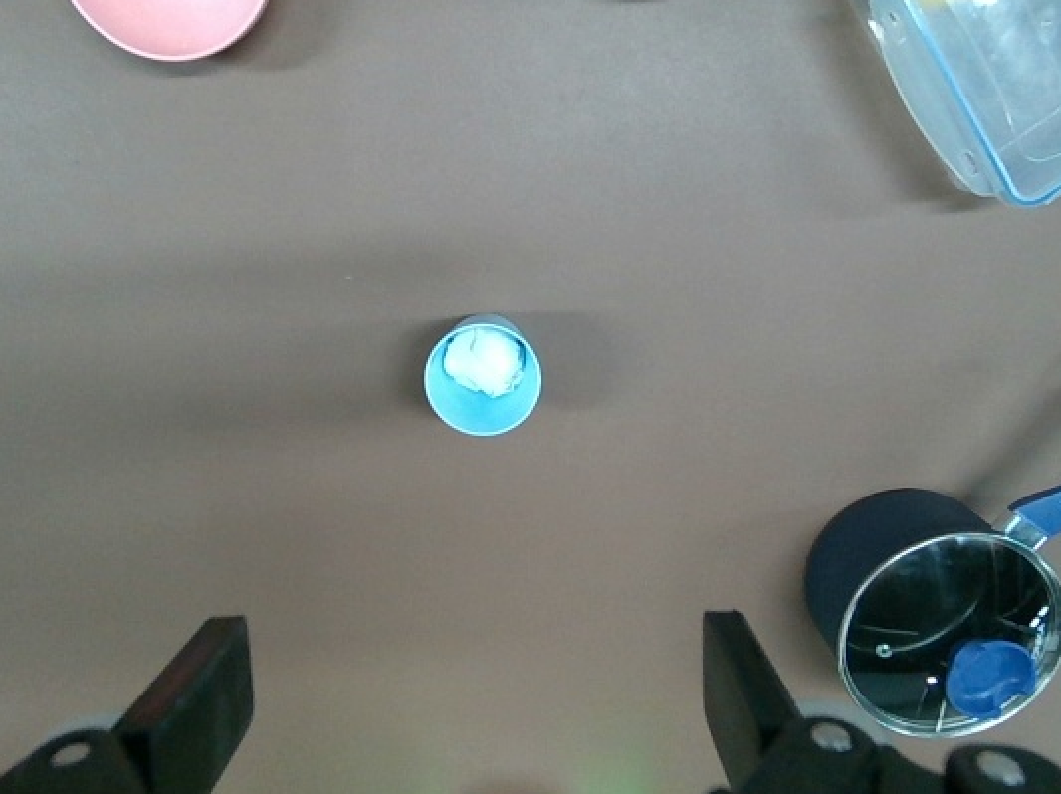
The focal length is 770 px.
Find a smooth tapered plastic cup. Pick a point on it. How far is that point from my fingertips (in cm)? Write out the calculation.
Where the fingertips would meet: at (479, 623), depth ≈ 16.4 cm
Smooth tapered plastic cup: at (470, 410), depth ≈ 55.3 cm
Ahead = object depth − fingertip depth = 55.3 − 16.4 = 38.9 cm
Right of the fingertips ≈ -3.2 cm
Down from the fingertips ≈ -1.1 cm
Straight-line distance = √(ahead² + right² + down²) = √(38.9² + (-3.2)² + (-1.1)²) = 39.0 cm
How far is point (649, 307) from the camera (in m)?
0.581
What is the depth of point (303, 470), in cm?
60.9
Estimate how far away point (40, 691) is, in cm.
65.4
